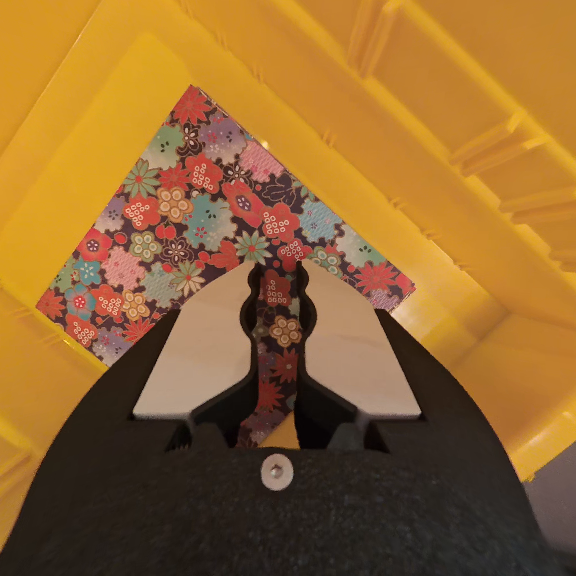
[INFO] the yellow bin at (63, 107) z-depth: 5.4 in
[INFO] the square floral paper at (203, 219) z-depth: 5.5 in
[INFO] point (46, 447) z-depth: 4.8 in
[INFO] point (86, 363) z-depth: 6.2 in
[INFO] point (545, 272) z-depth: 4.0 in
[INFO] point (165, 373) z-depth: 2.8 in
